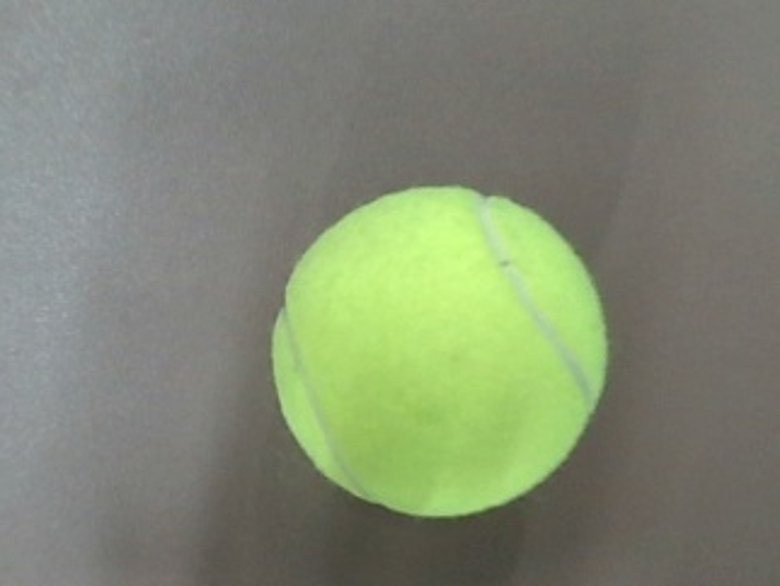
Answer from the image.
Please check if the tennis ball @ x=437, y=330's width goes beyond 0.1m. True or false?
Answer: false
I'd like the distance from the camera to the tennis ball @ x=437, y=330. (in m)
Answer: ~0.151m
